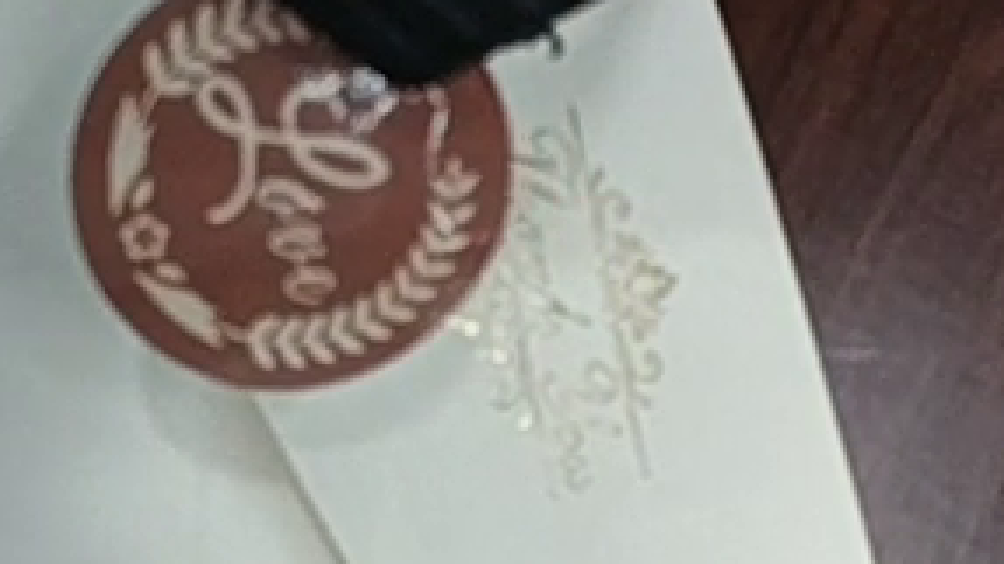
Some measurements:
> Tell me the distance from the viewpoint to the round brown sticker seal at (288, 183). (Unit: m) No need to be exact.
0.07
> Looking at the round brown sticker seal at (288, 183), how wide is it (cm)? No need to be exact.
3
